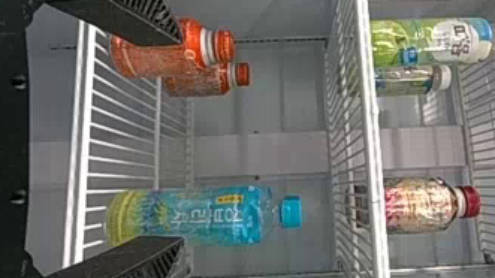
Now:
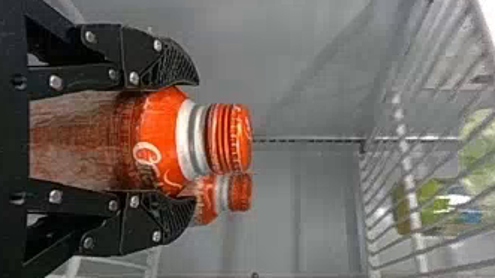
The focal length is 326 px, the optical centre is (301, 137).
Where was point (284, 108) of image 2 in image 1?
[268, 17]
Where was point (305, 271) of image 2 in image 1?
[289, 128]
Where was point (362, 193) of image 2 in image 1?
[326, 76]
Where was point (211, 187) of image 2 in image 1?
[225, 71]
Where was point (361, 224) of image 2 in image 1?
[325, 97]
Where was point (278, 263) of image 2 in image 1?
[271, 124]
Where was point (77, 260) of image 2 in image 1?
[159, 112]
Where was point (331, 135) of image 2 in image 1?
[303, 35]
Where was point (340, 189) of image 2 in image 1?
[312, 74]
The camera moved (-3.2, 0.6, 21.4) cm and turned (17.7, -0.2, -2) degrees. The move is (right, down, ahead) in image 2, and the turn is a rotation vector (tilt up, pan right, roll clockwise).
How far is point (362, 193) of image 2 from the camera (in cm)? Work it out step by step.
In image 1: (326, 76)
Lens distortion: small
With the camera's turn undone = (326, 76) rotated by (-17.7, 0.2, 2) degrees = (327, 179)
Parallax in x = 327 - 362 = -35 px
Pixels from centre = 327 - 301 = 26 px
Depth = (focal length * move right - pixels from centre * move ahead) / parallax = (326 * (-3.2) - 26 * 21.4) / (-35) = (-1043.2 - 556.4) / (-35) = -1599.6 / (-35) = 45.7 cm
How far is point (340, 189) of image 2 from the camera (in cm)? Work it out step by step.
In image 1: (312, 74)
Lens distortion: small
With the camera's turn undone = (312, 74) rotated by (-17.7, 0.2, 2) degrees = (313, 176)
Parallax in x = 313 - 340 = -27 px
Pixels from centre = 313 - 301 = 12 px
Depth = (focal length * move right - pixels from centre * move ahead) / parallax = (326 * (-3.2) - 12 * 21.4) / (-27) = (-1043.2 - 256.8) / (-27) = -1300 / (-27) = 48.1 cm
